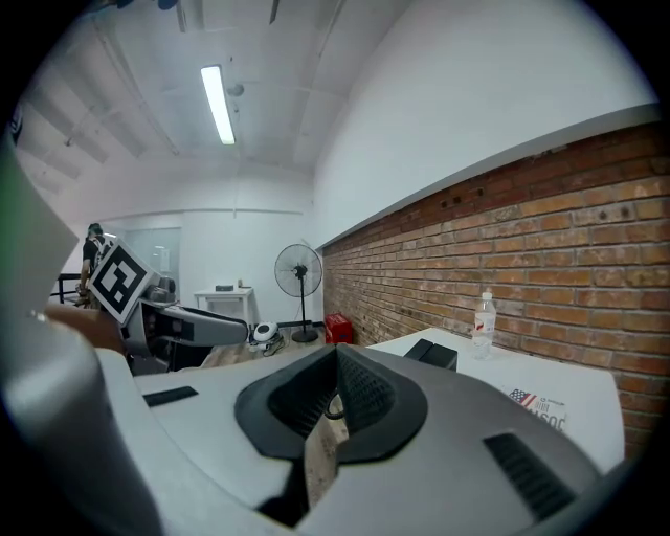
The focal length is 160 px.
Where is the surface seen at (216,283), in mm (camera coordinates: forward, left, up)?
(2369, 2095, -273)

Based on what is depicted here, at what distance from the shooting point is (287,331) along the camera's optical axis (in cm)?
258.5

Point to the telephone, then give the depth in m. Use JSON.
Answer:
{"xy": [431, 354], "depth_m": 0.354}

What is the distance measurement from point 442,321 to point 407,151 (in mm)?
902

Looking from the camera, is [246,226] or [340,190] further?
[246,226]

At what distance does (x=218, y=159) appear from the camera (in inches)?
91.40

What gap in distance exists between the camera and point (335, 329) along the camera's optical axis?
150.2 centimetres

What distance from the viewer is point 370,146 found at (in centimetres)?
101.4

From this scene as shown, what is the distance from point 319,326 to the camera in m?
2.908

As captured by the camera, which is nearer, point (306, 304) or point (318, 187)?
point (318, 187)

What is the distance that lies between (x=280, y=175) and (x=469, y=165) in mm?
3176

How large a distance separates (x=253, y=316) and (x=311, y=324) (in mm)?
1065

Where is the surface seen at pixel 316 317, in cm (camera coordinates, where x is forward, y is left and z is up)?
(290.9, 37.3, -95.3)

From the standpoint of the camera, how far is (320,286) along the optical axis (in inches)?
114.93

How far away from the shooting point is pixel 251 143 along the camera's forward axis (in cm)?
216.1

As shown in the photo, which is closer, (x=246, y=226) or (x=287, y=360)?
(x=287, y=360)

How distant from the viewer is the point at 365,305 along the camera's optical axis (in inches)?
56.18

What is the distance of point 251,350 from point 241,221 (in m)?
2.131
